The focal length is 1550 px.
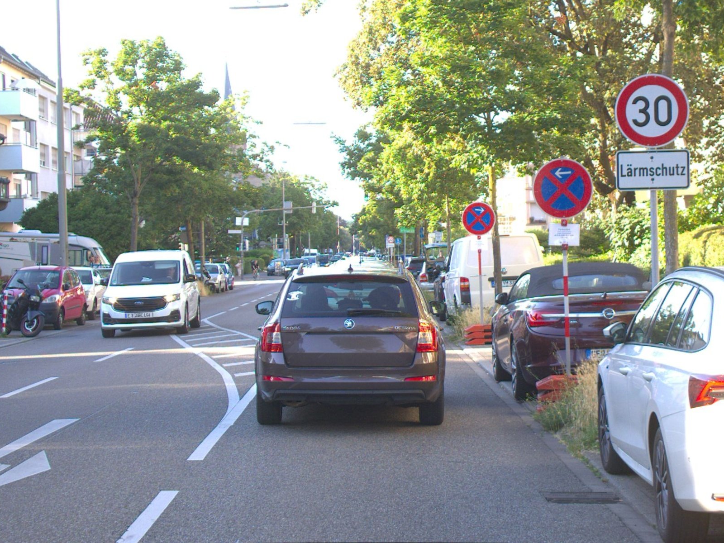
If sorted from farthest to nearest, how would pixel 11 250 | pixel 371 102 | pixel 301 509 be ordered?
pixel 11 250 → pixel 371 102 → pixel 301 509

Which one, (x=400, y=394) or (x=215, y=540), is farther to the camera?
(x=400, y=394)

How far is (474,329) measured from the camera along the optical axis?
1124 inches

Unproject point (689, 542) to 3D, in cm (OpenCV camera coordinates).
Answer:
(163, 134, 772)

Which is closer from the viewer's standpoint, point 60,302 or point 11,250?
point 60,302

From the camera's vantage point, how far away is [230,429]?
14.1 metres

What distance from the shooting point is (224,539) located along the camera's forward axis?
8.54m

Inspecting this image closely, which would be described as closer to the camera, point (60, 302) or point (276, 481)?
point (276, 481)

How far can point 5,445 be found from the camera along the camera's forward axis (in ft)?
42.8

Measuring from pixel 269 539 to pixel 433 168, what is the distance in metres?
38.7

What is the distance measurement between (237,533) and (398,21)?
1024 inches

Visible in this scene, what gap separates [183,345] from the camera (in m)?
28.2

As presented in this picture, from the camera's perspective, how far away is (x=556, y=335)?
15.7m

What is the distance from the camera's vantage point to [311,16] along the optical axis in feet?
125

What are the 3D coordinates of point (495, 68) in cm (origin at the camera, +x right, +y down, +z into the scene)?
(237, -359, 2755)

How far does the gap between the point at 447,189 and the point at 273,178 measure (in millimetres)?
24173

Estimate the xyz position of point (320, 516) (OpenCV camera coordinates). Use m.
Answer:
(-0.25, 1.47, 9.34)

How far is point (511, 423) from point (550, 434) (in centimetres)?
93

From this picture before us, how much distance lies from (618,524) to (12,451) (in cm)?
550

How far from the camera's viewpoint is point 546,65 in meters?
31.3

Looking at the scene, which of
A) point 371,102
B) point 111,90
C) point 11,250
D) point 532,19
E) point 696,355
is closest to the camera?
point 696,355

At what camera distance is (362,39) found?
121 feet

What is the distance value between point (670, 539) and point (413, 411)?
6.07 meters
